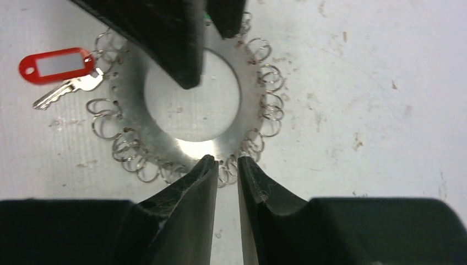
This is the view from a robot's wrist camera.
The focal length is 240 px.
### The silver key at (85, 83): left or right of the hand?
left

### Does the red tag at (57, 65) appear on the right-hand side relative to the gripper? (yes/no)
No.

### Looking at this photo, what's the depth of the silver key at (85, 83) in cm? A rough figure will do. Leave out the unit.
19

